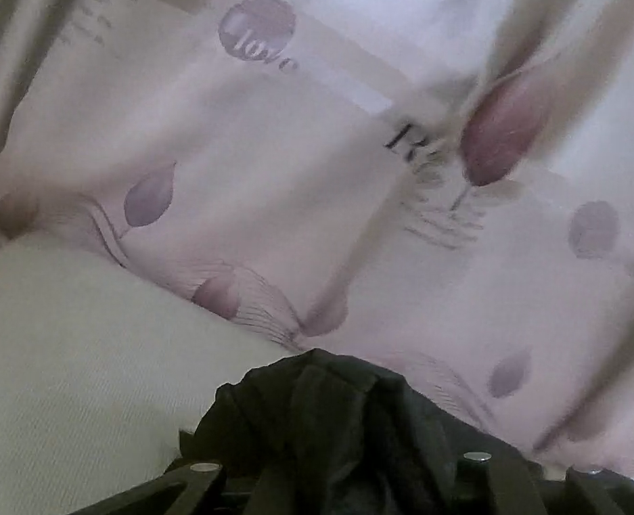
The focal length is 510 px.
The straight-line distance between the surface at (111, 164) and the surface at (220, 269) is 176 mm.
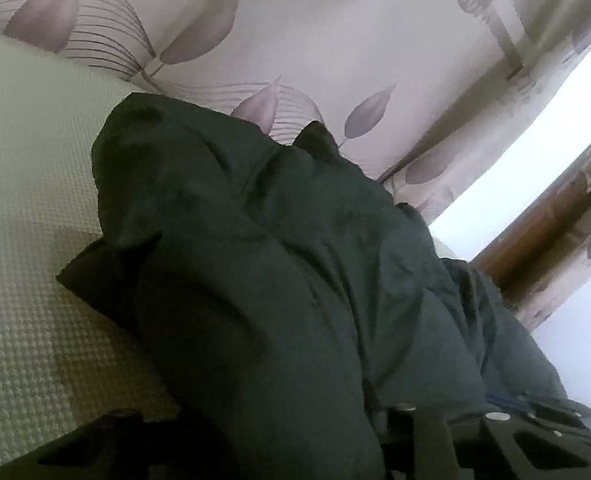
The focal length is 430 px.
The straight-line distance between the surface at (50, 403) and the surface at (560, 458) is 138 mm.
